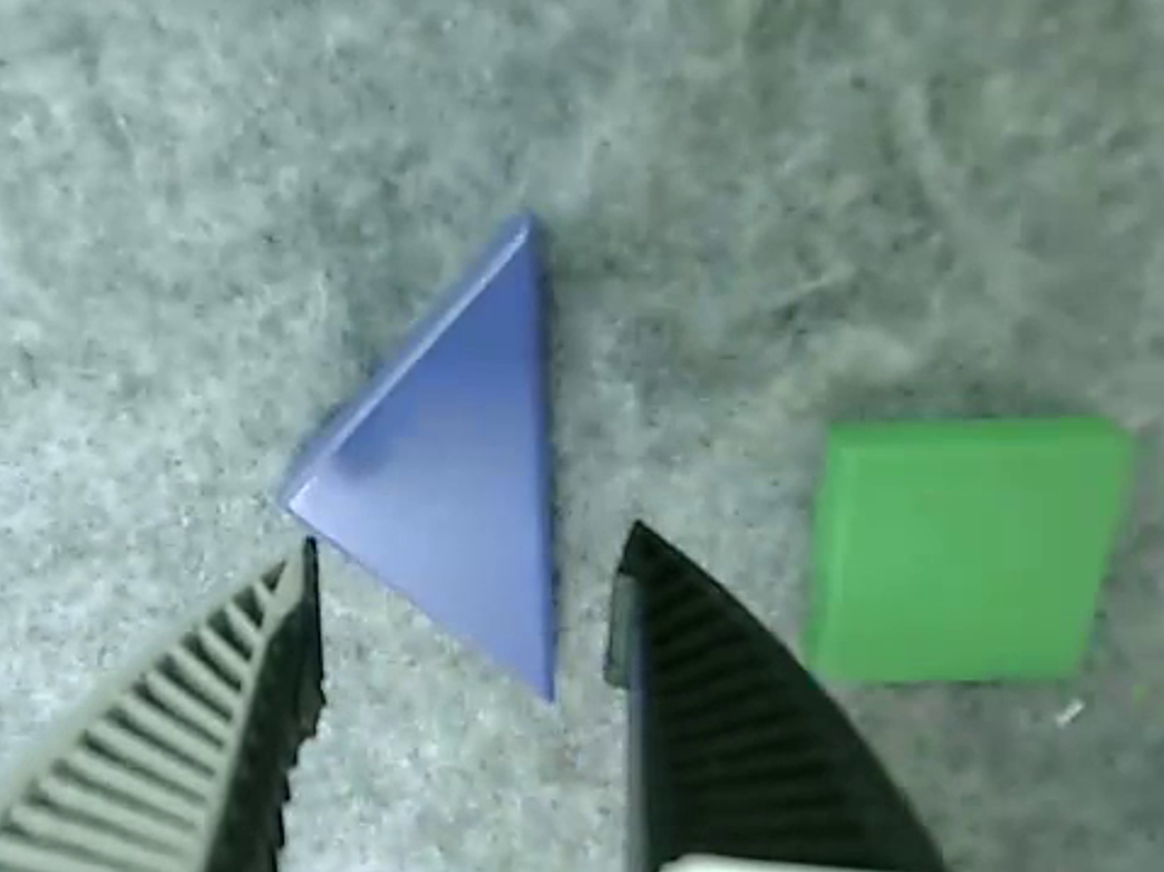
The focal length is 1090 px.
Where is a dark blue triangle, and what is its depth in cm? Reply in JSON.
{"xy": [450, 465], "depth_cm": 13.9}
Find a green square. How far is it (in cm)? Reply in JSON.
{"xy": [970, 547], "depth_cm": 14.1}
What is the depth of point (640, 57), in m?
0.124
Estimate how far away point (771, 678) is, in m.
0.101
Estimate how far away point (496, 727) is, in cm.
16.1
